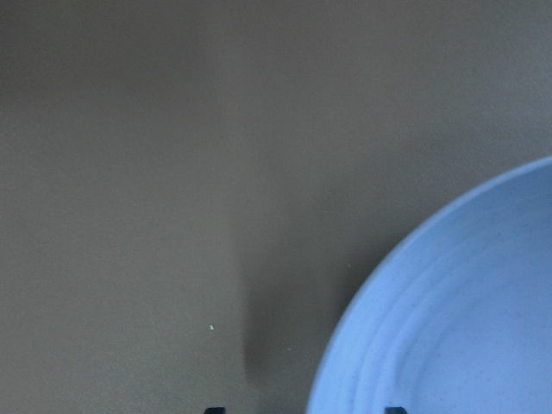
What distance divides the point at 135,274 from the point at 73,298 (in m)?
0.03

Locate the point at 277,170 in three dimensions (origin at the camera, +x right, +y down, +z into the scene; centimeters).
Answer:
(0.0, -1.6, 16.4)

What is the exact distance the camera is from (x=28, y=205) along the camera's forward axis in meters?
0.17

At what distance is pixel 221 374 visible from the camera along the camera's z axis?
0.555 ft

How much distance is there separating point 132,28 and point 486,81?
0.472 ft

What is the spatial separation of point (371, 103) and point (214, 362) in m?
0.12

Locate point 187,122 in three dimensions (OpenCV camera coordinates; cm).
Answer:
(-3.6, -3.5, 16.4)

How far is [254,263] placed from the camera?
166 millimetres

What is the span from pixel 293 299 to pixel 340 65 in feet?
0.32

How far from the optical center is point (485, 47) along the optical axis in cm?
15.9

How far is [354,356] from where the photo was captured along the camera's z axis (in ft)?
0.49

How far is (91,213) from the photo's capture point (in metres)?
0.17

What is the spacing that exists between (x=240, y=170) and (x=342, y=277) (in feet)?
0.20

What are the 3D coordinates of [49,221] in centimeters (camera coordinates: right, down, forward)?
(-9.5, 0.5, 16.8)

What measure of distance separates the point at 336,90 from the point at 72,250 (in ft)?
0.42

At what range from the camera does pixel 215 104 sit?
0.16 meters

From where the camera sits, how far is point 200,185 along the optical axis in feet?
0.54

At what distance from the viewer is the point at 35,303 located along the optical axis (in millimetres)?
170
